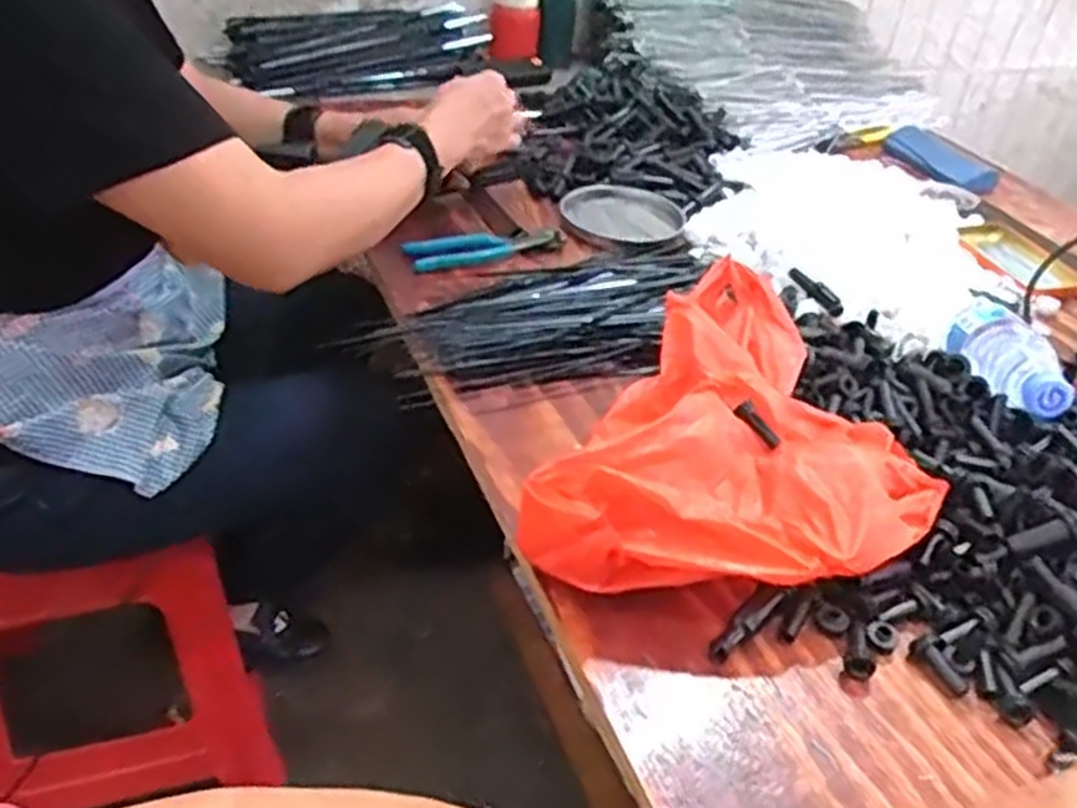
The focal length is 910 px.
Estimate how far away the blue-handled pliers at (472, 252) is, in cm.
92.2
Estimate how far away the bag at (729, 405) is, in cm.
61.0
